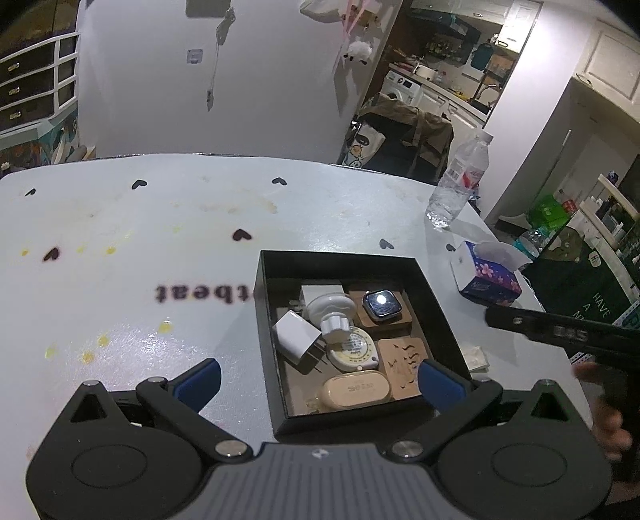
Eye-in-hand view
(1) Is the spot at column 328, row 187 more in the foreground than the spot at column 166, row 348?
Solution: No.
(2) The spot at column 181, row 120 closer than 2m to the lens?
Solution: Yes.
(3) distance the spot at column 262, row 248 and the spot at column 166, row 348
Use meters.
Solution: Best guess: 0.19m.
